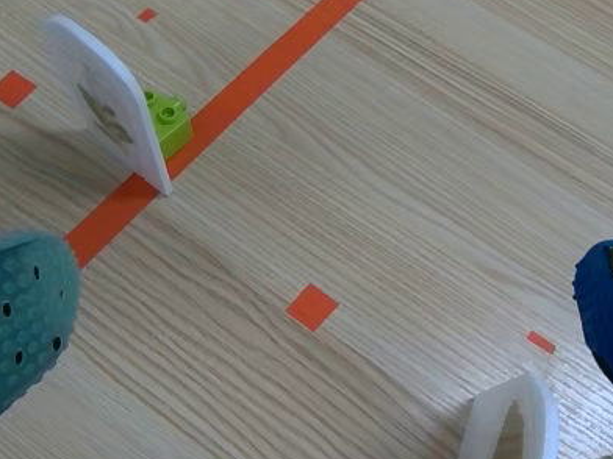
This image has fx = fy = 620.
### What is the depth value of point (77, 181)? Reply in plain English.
It's roughly 354 mm from the lens.

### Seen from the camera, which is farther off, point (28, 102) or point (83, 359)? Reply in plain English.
The farther one is point (28, 102).

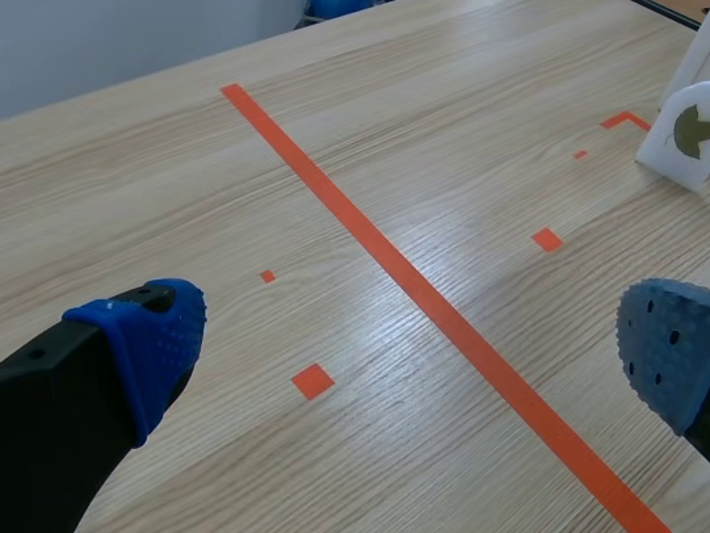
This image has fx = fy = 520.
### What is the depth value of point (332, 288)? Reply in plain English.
It's roughly 376 mm from the lens.

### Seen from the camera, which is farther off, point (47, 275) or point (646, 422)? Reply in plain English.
The farther one is point (47, 275).

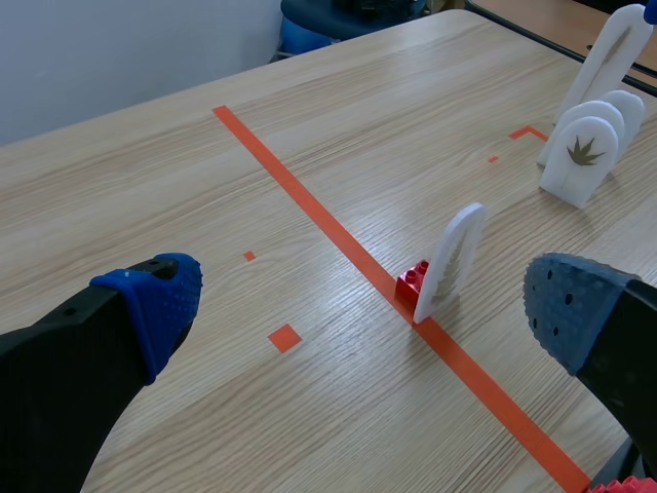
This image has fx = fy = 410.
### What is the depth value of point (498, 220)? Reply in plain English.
It's roughly 420 mm from the lens.

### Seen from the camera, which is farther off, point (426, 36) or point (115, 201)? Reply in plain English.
The farther one is point (426, 36).

